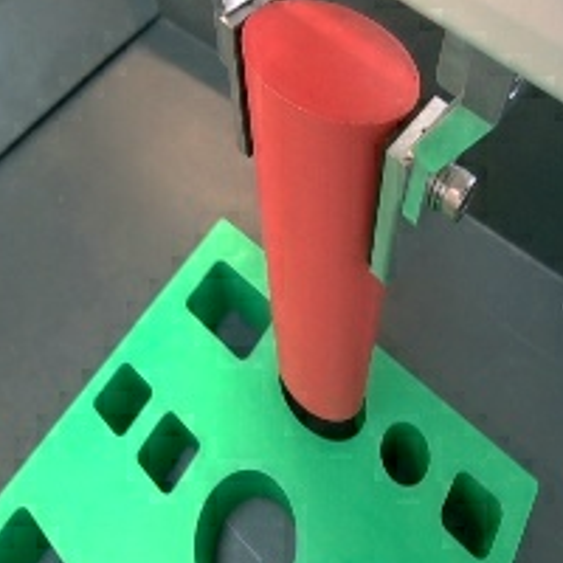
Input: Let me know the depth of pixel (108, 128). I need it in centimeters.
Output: 43.6 centimeters
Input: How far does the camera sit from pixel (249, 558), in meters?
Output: 0.265 meters
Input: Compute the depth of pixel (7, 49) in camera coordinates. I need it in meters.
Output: 0.429 meters
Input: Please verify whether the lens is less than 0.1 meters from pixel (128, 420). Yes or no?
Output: No
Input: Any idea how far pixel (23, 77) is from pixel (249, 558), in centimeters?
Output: 40.0 centimeters
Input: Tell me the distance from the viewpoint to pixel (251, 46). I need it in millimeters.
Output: 131 millimeters
